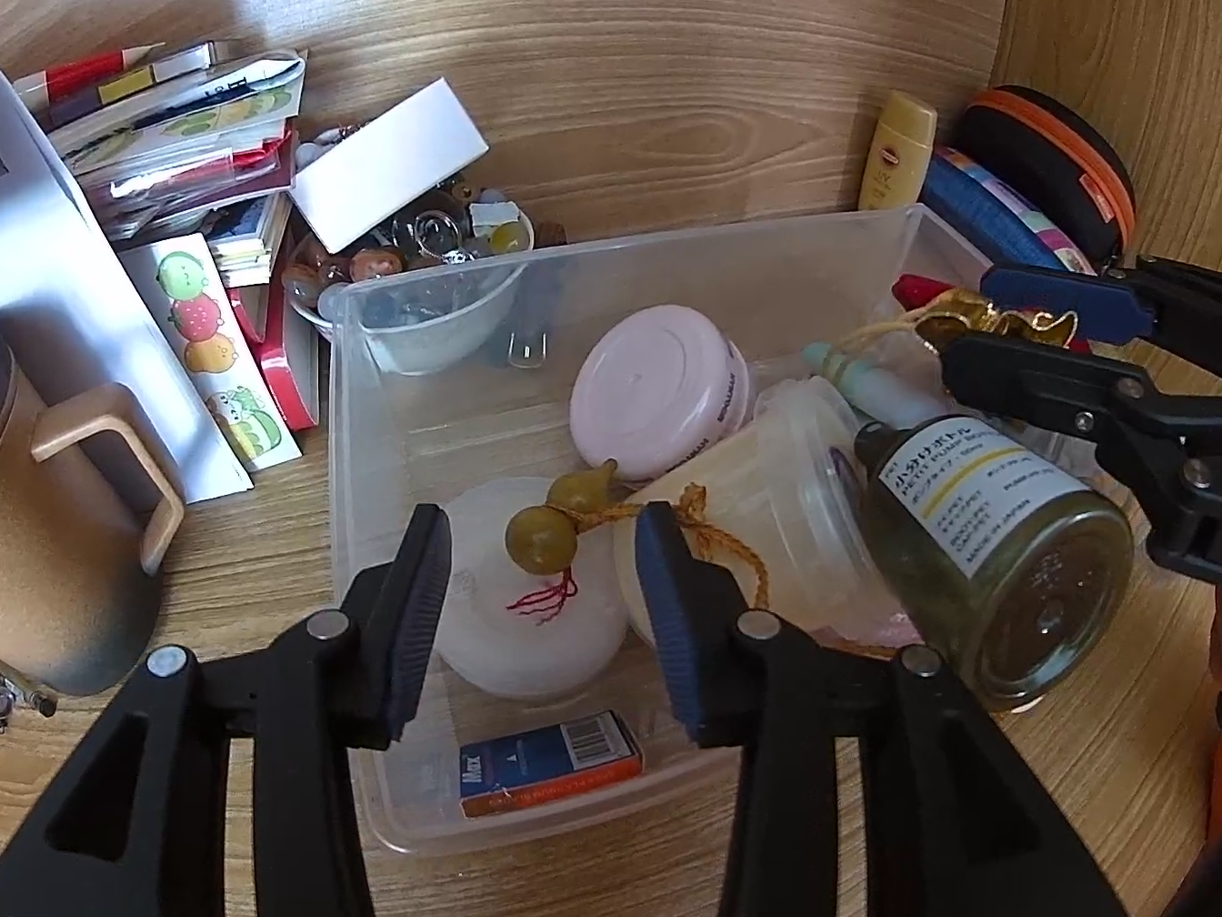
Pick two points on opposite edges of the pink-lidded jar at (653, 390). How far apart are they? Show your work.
Actual size ~ 6.1 cm
Endpoints: (573, 438), (732, 344)
Size in pixels = sqrt((732 - 573)**2 + (438 - 344)**2) = 185 px
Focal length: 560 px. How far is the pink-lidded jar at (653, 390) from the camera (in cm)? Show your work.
Depth = focal length * actual size / size in pixels = 560 * 6.1 / 185 = 18.5 cm
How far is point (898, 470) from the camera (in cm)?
9.4
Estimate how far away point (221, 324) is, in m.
0.163
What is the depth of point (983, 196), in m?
0.263
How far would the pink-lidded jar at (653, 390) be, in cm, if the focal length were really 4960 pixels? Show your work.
Depth = focal length * actual size / size in pixels = 4960 * 6.1 / 185 = 163.5 cm
